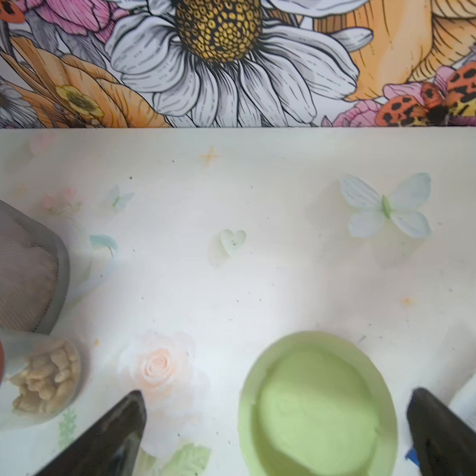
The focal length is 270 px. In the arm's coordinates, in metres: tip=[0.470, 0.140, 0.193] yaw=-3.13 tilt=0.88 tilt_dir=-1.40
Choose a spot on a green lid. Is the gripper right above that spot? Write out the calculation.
Green lid: at (318, 407)
Spot straight below the gripper: (296, 390)
Error right in the picture ≈ 0.012 m
Error up in the picture ≈ -0.008 m
Picture right, in the arm's axes = (cos(yaw), sin(yaw)) = (cos(-3.13), sin(-3.13)) = (-1.000, -0.012)
Picture up, in the arm's axes = (-sin(yaw), cos(yaw)) = (0.012, -1.000)
Move = error right × picture right + error up × picture up = 0.012 × (-1.000, -0.012) + (-0.008) × (0.012, -1.000) = (-0.012, 0.008) m
New position = tip + move = (0.470, 0.140) + (-0.012, 0.008) = (0.458, 0.148) m
Distance to move = √((-0.012)² + 0.008²) = 0.014 m
Lined up (within 0.02 m)? 0.014 < 0.02, so yes
